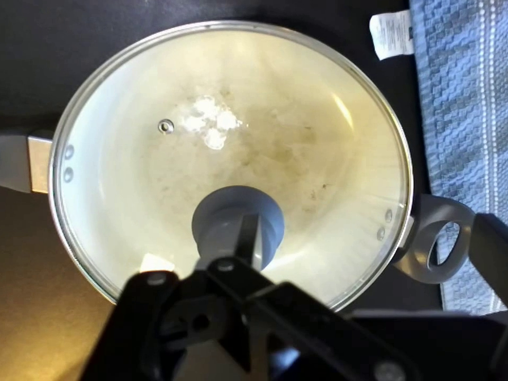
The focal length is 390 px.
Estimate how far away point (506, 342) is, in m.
0.08
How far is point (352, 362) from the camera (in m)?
0.07
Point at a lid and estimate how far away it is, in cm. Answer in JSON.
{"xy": [227, 105], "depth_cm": 32.4}
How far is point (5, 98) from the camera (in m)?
0.31
